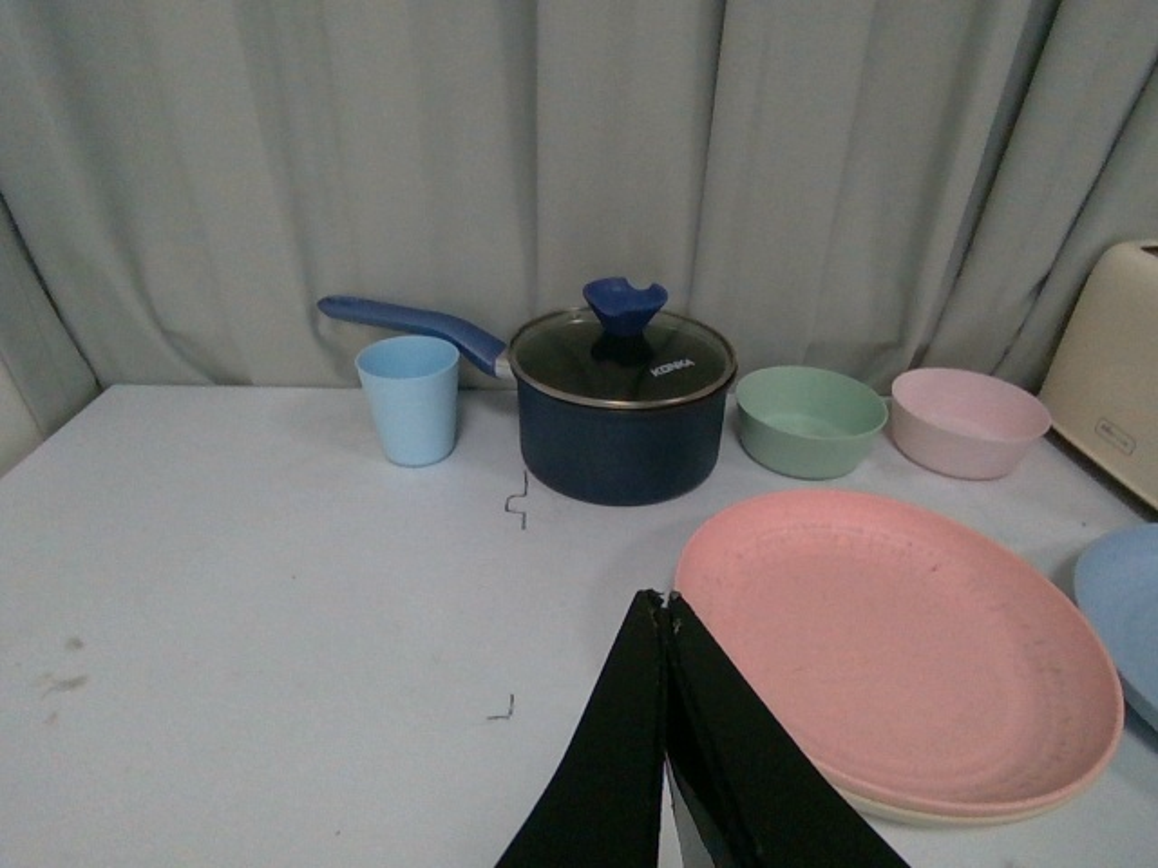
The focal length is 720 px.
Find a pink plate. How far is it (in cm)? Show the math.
Pixel: (930, 669)
Endpoints: (790, 492), (1043, 808)
Span in pixels = sqrt((1043 - 790)**2 + (808 - 492)**2) = 405 px
Real span ~ 22.7 cm
Distance = focal length * real span / span in pixels = 720 * 22.7 / 405 = 40.4 cm
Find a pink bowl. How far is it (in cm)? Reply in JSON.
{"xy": [990, 411], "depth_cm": 62.3}
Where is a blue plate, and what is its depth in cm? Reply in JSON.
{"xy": [1115, 574], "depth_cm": 45.6}
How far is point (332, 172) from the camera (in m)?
0.540
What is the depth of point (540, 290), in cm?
59.4
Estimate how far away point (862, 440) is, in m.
0.542
